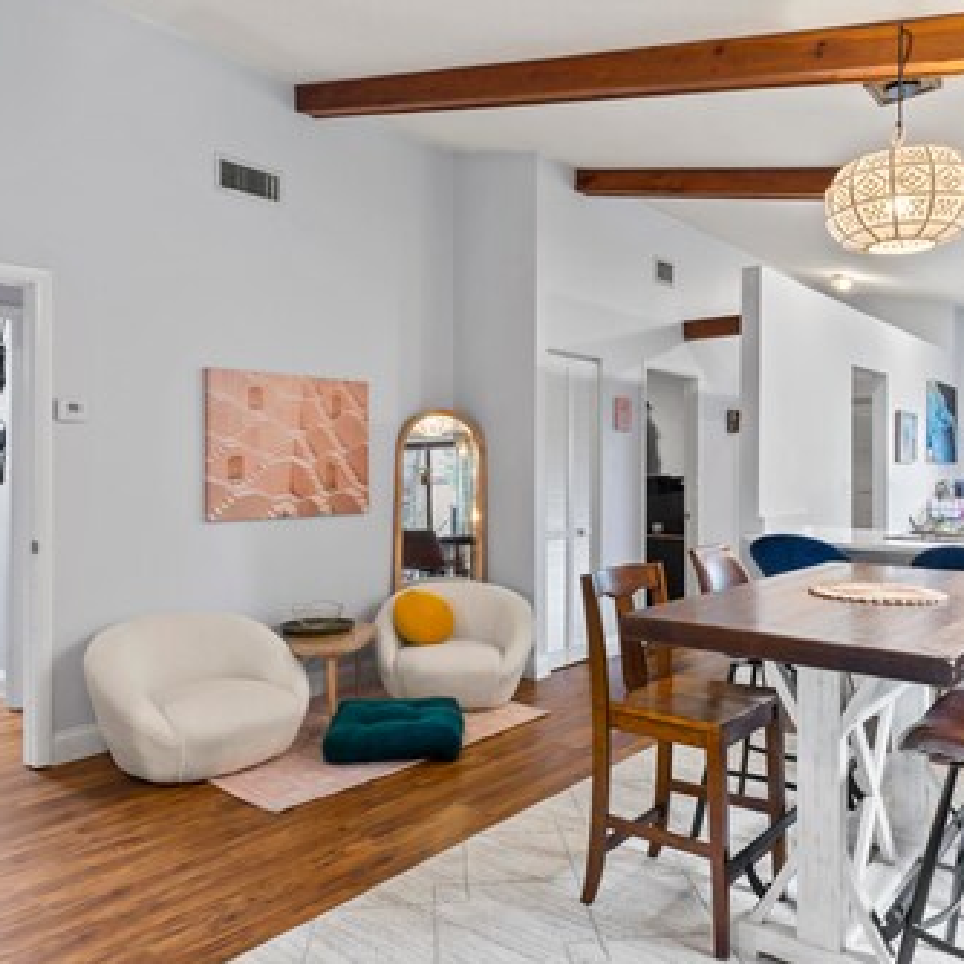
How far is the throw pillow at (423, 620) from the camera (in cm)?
469.5
